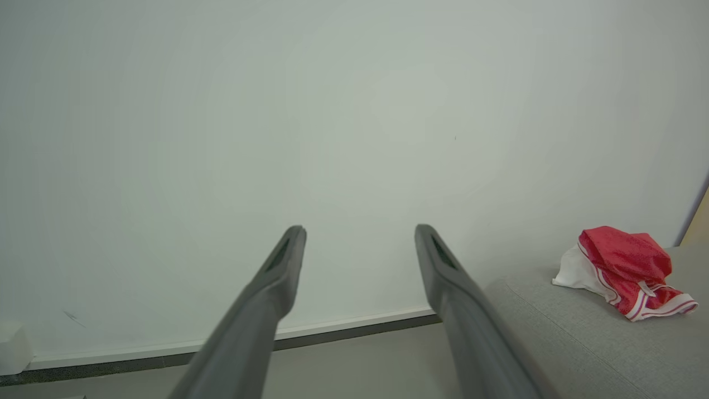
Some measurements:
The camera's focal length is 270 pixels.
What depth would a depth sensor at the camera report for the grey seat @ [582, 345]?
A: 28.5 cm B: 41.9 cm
B
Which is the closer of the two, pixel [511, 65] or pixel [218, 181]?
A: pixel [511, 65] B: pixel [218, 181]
B
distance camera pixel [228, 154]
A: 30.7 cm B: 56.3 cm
B
